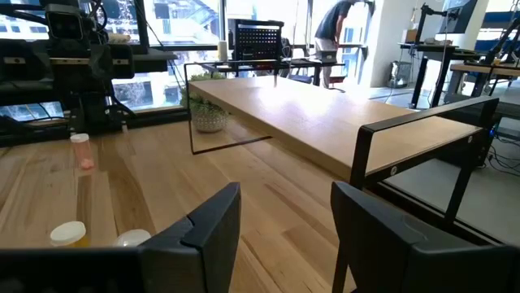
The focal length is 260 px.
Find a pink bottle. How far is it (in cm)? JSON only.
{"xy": [84, 155], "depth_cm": 47.8}
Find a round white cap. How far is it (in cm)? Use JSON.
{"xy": [132, 237], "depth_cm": 24.4}
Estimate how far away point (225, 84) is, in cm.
47.4
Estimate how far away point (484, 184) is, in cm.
210.2
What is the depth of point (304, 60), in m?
3.008
